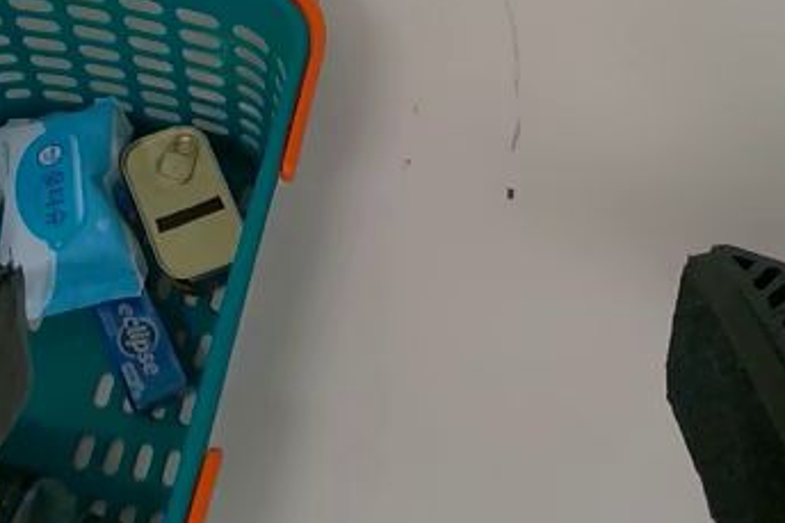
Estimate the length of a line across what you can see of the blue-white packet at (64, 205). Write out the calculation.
Actual span ≈ 12.5 cm
Opposite edges: (56, 114), (75, 308)
Apparent span = √((75 − 56)² + (308 − 114)²) = 195 px
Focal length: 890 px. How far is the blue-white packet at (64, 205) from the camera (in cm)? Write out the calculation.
Distance from the camera = focal length × actual span / apparent span = 890 × 12.5 / 195 = 57.1 cm
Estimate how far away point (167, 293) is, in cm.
57.3
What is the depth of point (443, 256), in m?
0.468
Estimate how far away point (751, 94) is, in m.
0.531
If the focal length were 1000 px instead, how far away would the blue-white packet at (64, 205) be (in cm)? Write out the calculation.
Distance from the camera = focal length × actual span / apparent span = 1000 × 12.5 / 195 = 64.1 cm
